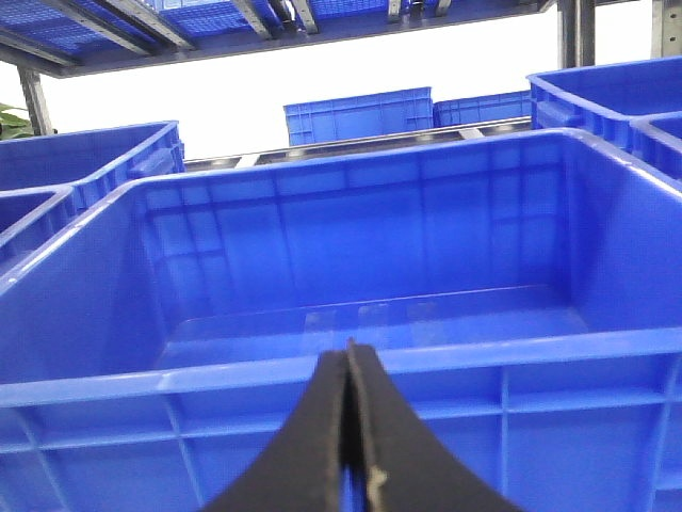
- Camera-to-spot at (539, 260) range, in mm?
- ~528 mm
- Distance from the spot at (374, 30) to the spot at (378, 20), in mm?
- ~37 mm
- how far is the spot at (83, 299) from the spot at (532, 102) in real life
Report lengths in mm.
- ~646 mm
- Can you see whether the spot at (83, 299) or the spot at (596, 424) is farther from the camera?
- the spot at (83, 299)
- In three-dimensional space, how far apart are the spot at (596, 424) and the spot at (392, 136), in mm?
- ~1018 mm
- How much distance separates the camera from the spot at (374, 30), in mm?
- ~2034 mm
